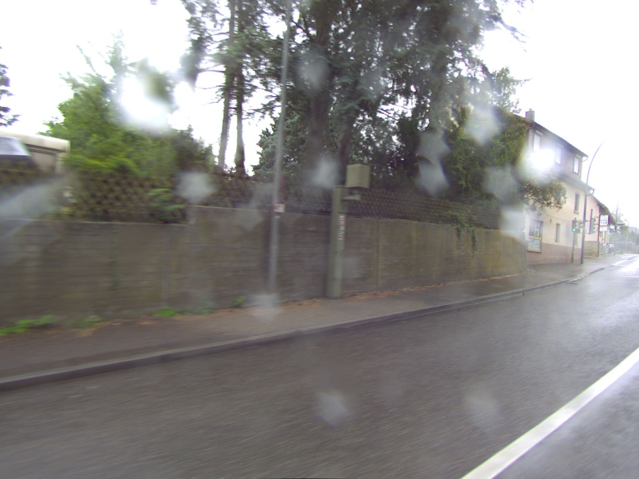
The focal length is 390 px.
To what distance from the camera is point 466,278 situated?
14.1 metres

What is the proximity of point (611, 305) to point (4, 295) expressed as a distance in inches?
471

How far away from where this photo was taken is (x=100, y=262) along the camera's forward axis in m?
6.32

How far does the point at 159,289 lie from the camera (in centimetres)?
697

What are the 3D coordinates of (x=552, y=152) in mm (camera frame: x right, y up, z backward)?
(16299, 5880, -27973)

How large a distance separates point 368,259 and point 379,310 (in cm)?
308

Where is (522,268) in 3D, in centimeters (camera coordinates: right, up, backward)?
(1010, -139, -1979)

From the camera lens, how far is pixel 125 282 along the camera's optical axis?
6.55 metres

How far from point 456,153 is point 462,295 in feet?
22.7

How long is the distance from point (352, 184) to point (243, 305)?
360 cm

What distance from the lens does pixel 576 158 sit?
31210mm

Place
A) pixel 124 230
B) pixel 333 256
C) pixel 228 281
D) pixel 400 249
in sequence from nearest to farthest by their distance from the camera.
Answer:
1. pixel 124 230
2. pixel 228 281
3. pixel 333 256
4. pixel 400 249

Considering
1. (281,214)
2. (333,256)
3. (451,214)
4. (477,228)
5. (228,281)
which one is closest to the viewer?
(228,281)

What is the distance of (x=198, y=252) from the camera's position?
7420 mm

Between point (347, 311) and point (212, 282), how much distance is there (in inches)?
106

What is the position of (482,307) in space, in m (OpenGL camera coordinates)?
(3.80, -1.52, -9.24)

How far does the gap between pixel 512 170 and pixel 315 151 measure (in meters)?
10.8

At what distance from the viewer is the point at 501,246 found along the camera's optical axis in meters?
17.8

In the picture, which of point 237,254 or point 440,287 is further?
point 440,287

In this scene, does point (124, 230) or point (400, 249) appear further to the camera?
point (400, 249)

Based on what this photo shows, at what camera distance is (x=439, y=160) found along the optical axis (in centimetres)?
1401

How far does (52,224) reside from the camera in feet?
19.4

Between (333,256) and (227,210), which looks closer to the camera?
(227,210)
